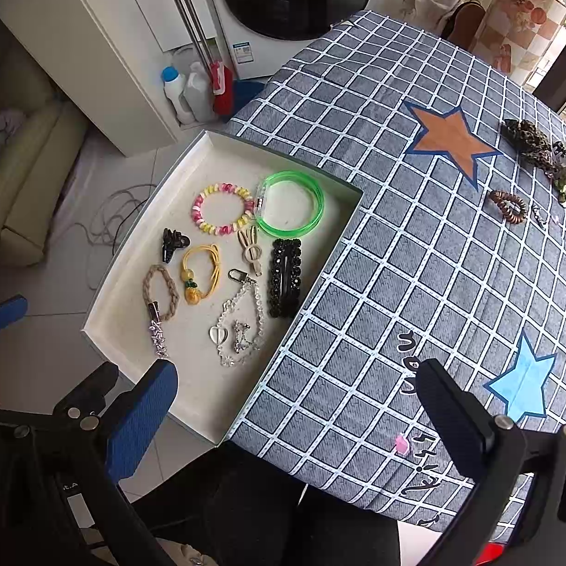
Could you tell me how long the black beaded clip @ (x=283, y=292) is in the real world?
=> 7.9 cm.
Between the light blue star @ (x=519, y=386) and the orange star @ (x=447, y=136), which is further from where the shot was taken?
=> The orange star.
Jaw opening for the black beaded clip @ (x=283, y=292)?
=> 3.1 cm.
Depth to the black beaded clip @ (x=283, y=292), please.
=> 27.8 cm.
